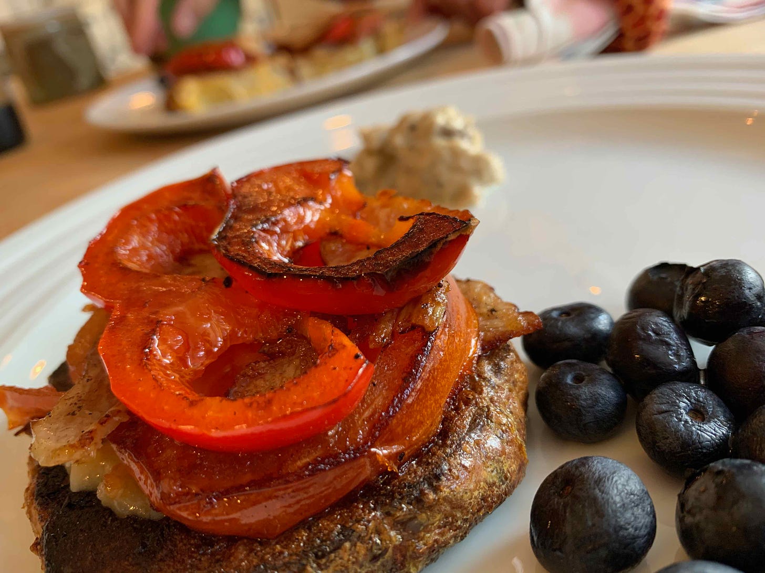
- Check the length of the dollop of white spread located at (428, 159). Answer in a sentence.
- Lengthwise, the dollop of white spread located at (428, 159) comes in at around 3.9 cm.
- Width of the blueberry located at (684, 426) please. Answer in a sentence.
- In reality, the blueberry located at (684, 426) is 1.5 cm wide.
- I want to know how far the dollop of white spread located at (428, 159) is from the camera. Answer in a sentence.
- The range from the camera to the dollop of white spread located at (428, 159) is 24.9 cm.
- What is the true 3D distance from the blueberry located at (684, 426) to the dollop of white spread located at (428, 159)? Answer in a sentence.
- Measured point to point, the blueberry located at (684, 426) and the dollop of white spread located at (428, 159) are 12.6 cm apart.
